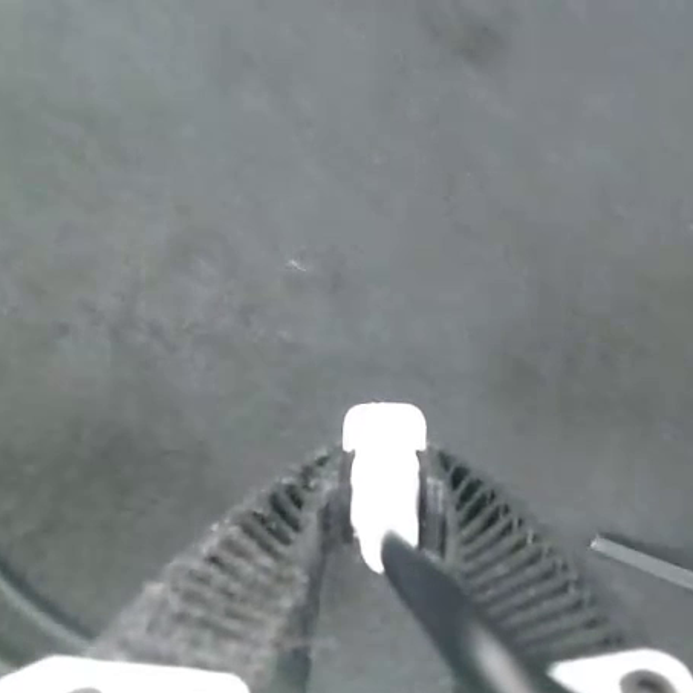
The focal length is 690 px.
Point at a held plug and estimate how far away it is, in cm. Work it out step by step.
Pixel: (384, 459)
Edge pixels: (351, 488), (419, 488)
Size in the image = 419 - 351 = 68 px
True size: about 1.2 cm
Depth = focal length * true size / size in the image = 690 * 1.2 / 68 = 12.2 cm
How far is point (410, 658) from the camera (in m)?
0.194
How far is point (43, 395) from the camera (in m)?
0.181
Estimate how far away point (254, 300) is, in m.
0.181
